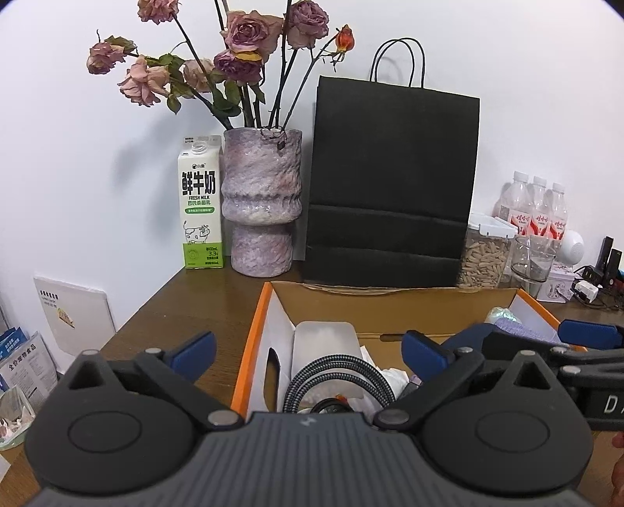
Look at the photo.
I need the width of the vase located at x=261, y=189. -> 12.6cm
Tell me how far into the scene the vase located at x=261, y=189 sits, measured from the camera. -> 41.6cm
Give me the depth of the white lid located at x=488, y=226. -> 41.1cm
